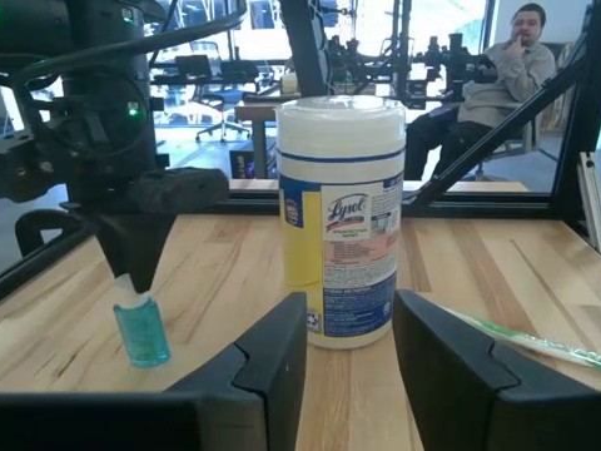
[request] How far are the pincers' tips from the white cap at (341, 125) in inches? Answer in a sentence.
[reply] The fingertips are 8.1 inches from the white cap at (341, 125).
